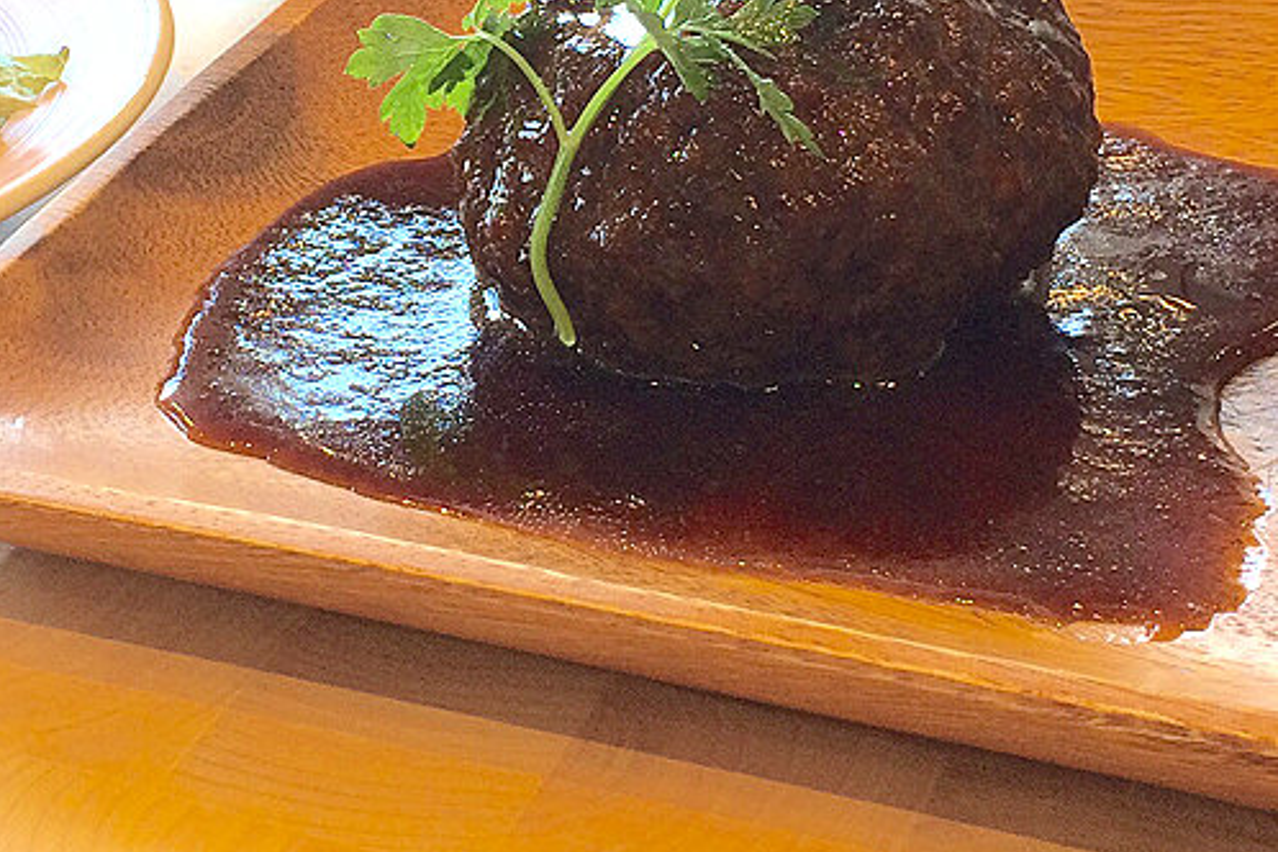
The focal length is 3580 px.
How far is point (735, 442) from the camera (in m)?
0.583
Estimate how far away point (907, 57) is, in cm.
60.1
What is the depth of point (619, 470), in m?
0.577
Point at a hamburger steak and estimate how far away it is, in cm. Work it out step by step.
Position in the image: (763, 206)
Edge pixels: (465, 232), (1091, 93)
Size in pixels = √((1091 - 465)² + (232 - 93)²) = 641 px
True size ≈ 10.7 cm
Distance = focal length · true size / size in pixels = 3580 · 10.7 / 641 = 59.8 cm
